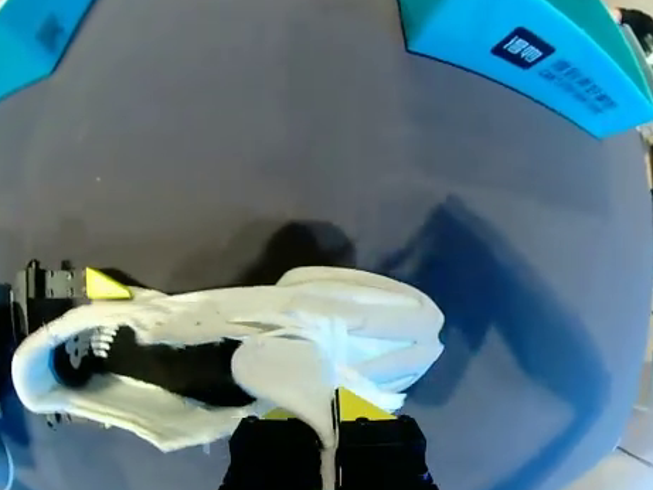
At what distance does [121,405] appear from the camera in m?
0.142

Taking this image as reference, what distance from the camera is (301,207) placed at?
233 mm

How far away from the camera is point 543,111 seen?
0.957 feet

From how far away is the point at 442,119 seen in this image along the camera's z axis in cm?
26.0

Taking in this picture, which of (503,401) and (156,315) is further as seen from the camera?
(503,401)

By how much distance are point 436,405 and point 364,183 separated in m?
0.219

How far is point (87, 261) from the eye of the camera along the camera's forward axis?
0.656 feet

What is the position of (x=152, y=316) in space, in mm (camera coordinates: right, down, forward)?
(-93, 36, 136)

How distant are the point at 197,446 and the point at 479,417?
0.291 meters

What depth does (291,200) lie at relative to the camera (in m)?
0.232

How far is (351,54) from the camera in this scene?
0.249 metres

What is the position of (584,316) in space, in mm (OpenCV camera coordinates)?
(357, 86, 289)

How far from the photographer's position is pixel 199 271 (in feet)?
0.714

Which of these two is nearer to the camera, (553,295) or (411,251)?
(411,251)

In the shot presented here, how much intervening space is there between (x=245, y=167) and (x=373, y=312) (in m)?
0.148

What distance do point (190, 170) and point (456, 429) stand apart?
356mm

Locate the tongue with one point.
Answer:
(318, 385)
